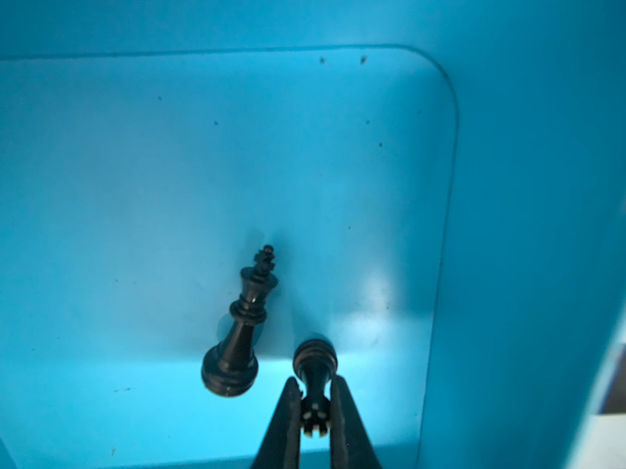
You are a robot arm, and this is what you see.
Find out if the tiny glossy black chessman at (x=315, y=356) is farther than 2.2 inches from the camera
Answer:
yes
Tell me the distance from the viewpoint to the spot at (x=532, y=368).
Answer:
2.1 inches
Distance between the spot at (x=256, y=423) and the tiny glossy black chessman at (x=315, y=356) please
Answer:
1.9 inches
For the log: distance between the spot at (x=532, y=368) and the spot at (x=150, y=378)?
Answer:
5.0 inches
Estimate the distance that separates the spot at (x=108, y=183) and the spot at (x=76, y=55).
Answer:
1.3 inches
Estimate the camera's range to the spot at (x=108, y=183).
Answer:
3.3 inches
How far away from the viewer does the spot at (x=72, y=108) sit?
Answer:
3.1 inches
Is the camera closer to the spot at (x=76, y=55) than to the spot at (x=150, y=378)?
Answer:
yes
